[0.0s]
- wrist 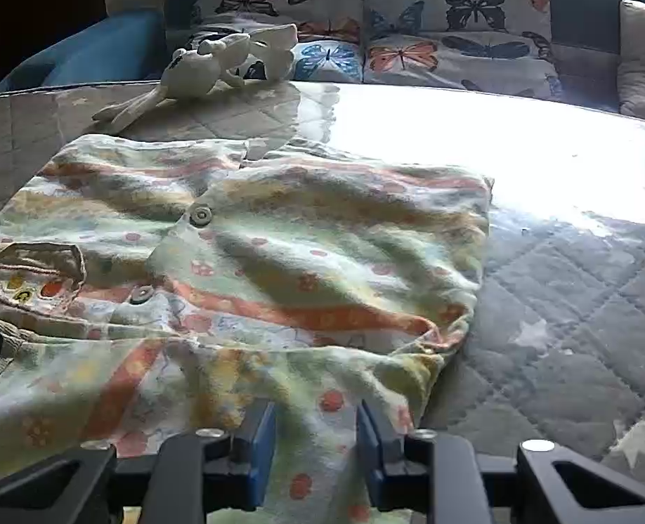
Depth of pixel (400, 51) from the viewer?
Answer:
143.2 centimetres.
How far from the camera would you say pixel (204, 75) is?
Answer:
48.2 centimetres.
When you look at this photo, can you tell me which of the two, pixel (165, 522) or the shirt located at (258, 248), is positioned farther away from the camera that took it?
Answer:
The shirt located at (258, 248).
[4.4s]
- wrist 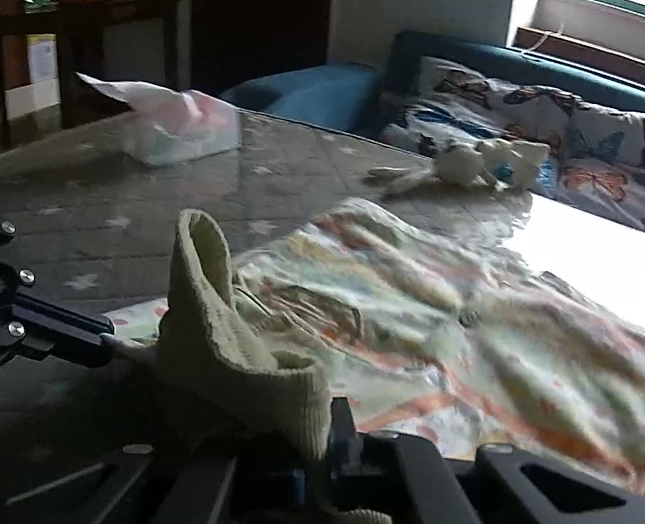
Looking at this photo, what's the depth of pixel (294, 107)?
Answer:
151.0 centimetres.
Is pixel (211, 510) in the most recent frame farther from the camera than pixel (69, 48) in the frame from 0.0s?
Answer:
Nope.
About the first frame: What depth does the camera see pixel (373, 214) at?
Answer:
30.9 centimetres.
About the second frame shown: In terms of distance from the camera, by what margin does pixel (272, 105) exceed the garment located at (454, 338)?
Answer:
110.8 centimetres.
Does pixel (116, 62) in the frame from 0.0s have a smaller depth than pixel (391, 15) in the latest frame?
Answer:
Yep.
